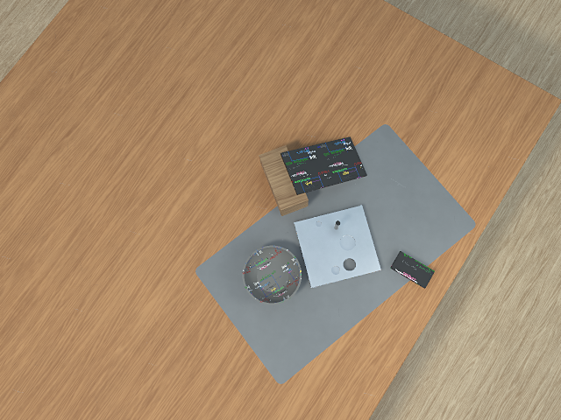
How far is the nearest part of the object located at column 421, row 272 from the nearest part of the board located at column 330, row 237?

2.2 cm

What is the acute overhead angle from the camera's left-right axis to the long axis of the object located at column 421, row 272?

32 degrees

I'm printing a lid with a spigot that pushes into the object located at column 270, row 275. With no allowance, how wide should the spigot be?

12.0 cm

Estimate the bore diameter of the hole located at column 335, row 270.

2.0 cm

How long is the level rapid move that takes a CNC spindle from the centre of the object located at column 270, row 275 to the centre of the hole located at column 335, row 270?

13.9 cm

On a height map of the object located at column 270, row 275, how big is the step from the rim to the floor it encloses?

3.5 cm

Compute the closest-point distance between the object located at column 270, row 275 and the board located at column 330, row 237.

2.2 cm

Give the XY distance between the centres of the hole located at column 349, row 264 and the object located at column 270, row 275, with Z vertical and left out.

17.1 cm

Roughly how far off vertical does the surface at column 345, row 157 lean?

68 degrees

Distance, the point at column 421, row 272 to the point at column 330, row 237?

21.2 cm

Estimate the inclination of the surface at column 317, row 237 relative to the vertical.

90 degrees

